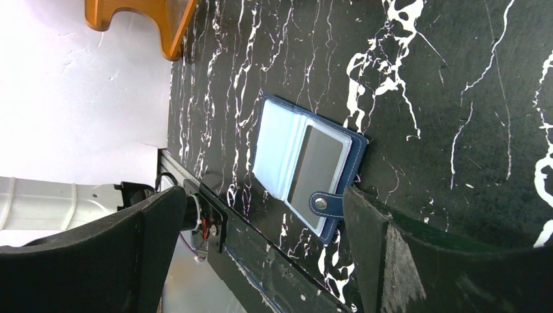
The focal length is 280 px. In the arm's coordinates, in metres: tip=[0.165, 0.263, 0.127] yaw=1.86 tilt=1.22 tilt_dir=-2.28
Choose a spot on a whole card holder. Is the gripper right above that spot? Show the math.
Whole card holder: at (308, 152)
Where the gripper would land: (389, 184)
Gap right in the picture ~ -0.078 m
Gap up in the picture ~ 0.028 m
Picture right, in the arm's axes = (cos(yaw), sin(yaw)) = (cos(1.86), sin(1.86)) = (-0.285, 0.958)
Picture up, in the arm's axes = (-sin(yaw), cos(yaw)) = (-0.958, -0.285)
Move = gap right * picture right + gap up * picture up = -0.078 * (-0.285, 0.958) + 0.028 * (-0.958, -0.285) = (-0.005, -0.083) m
Target = tip + move = (0.165, 0.263) + (-0.005, -0.083) = (0.160, 0.180) m
Distance to move = sqrt((-0.005)**2 + (-0.083)**2) = 0.083 m
Lined up (within 0.02 m)? 0.083 >= 0.02, so no
